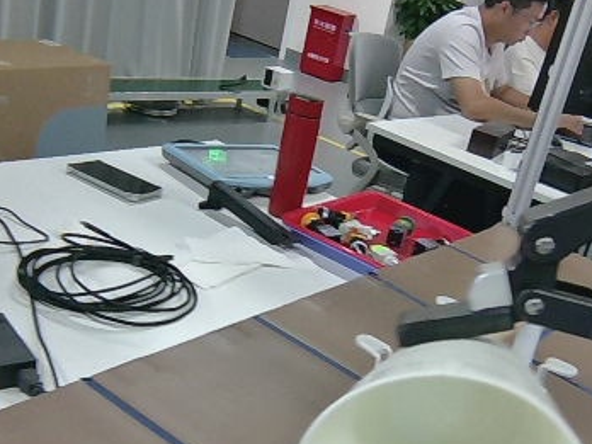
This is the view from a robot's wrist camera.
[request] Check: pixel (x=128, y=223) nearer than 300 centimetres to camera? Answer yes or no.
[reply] yes
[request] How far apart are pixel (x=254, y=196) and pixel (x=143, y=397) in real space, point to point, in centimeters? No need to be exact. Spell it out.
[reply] seventy-eight centimetres
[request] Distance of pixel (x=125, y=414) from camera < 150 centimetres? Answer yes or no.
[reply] yes
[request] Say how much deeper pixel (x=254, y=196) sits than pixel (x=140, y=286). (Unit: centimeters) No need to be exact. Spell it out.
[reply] forty centimetres
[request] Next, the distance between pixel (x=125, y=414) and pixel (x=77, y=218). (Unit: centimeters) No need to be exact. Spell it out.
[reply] sixty-one centimetres
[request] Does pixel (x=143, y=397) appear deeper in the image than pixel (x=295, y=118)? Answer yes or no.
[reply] no
